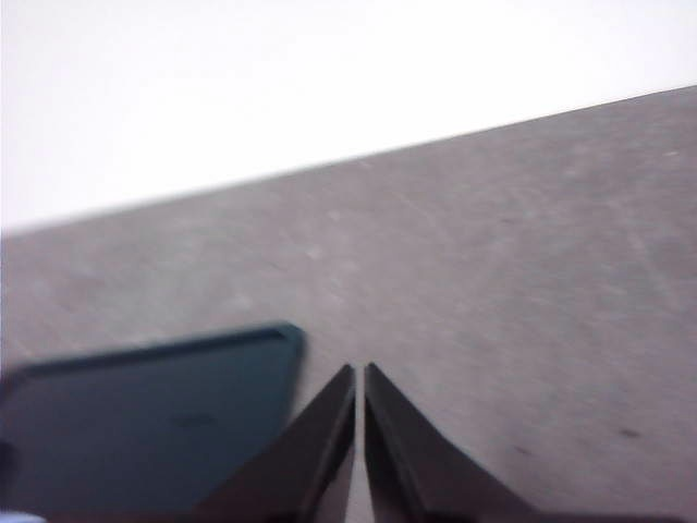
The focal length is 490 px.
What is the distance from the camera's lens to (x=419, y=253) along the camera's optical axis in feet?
1.444

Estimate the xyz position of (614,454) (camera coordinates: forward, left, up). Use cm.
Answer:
(23.6, -12.3, -9.3)

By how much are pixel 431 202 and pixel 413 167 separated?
0.121 metres

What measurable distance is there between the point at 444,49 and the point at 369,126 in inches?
5.45

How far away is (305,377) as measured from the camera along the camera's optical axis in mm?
329

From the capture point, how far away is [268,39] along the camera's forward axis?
636 mm

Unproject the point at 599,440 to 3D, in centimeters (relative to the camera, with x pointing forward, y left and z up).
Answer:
(24.5, -11.9, -8.9)

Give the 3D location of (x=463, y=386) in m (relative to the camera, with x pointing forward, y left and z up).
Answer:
(0.295, -0.063, -0.075)

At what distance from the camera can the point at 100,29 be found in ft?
2.076

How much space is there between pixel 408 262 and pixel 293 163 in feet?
1.151

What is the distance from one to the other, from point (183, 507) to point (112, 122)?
0.596 metres

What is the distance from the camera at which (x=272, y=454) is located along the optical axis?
3.14 inches

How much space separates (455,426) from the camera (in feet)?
0.888

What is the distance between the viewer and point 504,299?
35.7 cm

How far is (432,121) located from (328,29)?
0.183 metres

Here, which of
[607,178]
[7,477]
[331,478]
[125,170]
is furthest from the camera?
[125,170]

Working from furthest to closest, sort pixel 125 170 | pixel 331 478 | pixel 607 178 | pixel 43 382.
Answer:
pixel 125 170 → pixel 607 178 → pixel 43 382 → pixel 331 478

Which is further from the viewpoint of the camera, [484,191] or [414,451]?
[484,191]

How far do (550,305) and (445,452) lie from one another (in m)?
0.285

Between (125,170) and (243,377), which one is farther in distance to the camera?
(125,170)

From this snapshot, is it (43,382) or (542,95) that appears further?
(542,95)

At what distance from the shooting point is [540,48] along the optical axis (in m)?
0.639

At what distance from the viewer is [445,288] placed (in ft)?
1.265
